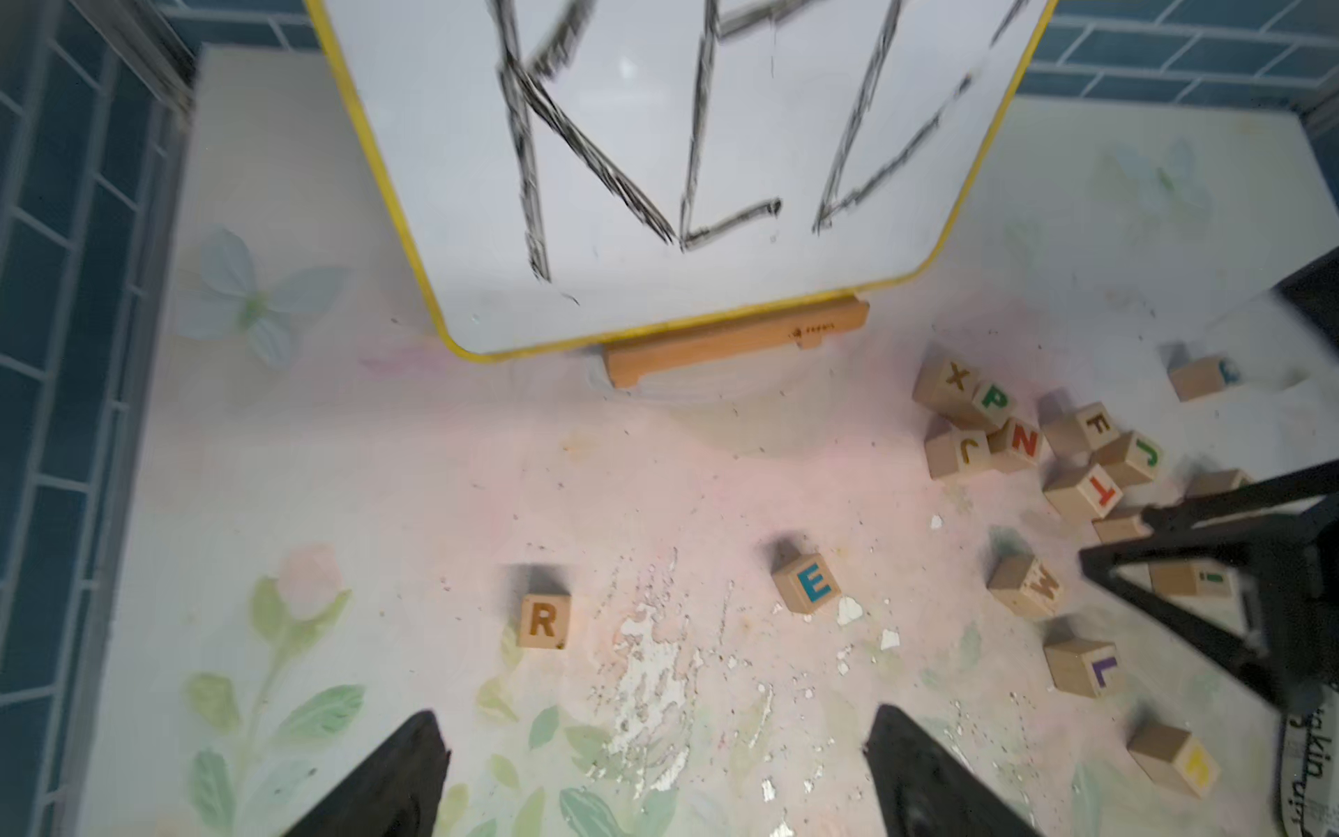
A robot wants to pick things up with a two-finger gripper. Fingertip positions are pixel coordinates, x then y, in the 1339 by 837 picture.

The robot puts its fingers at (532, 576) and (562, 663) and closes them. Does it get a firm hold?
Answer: Yes

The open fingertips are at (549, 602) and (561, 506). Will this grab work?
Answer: No

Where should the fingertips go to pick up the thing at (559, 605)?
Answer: [[506, 618], [587, 619]]

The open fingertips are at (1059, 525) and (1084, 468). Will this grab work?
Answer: Yes

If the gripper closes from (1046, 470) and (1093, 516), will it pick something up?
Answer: Yes

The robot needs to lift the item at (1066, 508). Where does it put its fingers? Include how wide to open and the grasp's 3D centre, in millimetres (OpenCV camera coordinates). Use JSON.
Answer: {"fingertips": [[1054, 529], [1084, 461]], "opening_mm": 65, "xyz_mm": [335, 35, 378]}

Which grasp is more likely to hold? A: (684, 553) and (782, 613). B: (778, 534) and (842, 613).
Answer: B

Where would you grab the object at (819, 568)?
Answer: [[770, 602], [828, 561]]

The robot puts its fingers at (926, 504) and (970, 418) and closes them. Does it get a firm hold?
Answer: No

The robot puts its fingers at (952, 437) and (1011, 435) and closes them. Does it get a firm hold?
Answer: No

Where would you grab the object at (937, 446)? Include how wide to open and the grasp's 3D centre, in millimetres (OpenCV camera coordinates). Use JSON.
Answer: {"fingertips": [[935, 421], [960, 496]], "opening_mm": 57, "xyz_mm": [232, 8, 371]}

